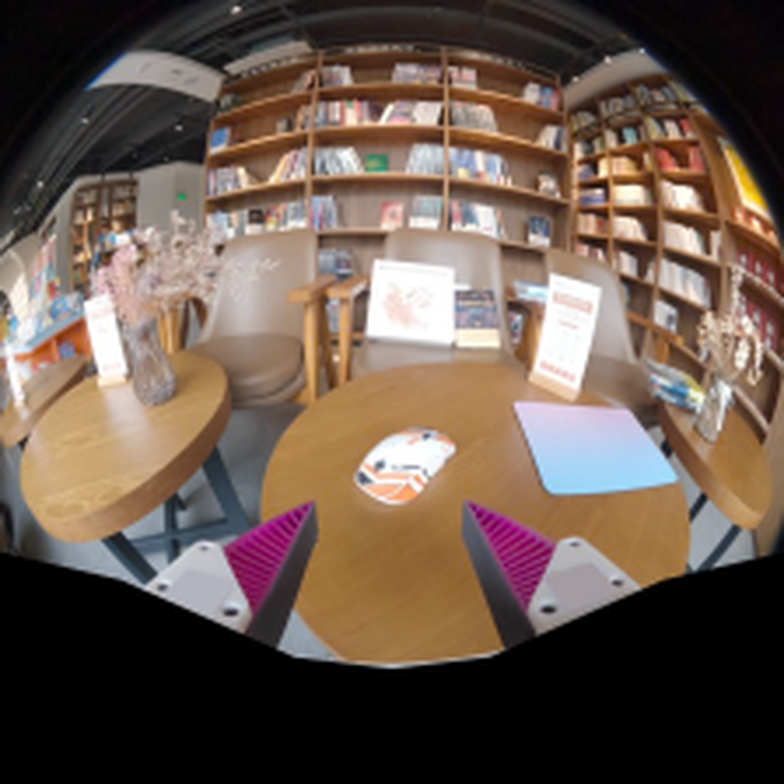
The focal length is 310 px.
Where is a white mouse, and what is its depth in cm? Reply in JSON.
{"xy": [397, 470], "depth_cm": 30.2}
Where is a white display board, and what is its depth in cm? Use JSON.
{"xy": [572, 306], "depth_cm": 45.5}
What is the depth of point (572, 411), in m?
0.46
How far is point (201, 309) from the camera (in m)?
1.25
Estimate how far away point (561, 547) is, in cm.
9.3
